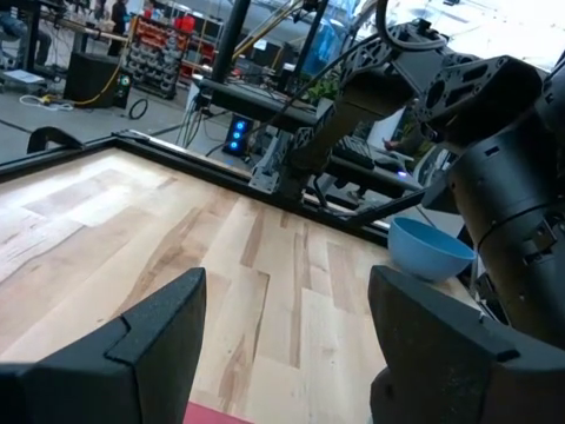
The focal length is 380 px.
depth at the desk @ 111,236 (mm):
441
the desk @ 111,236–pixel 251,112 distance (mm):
850
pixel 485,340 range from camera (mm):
66
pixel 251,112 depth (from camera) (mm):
1211
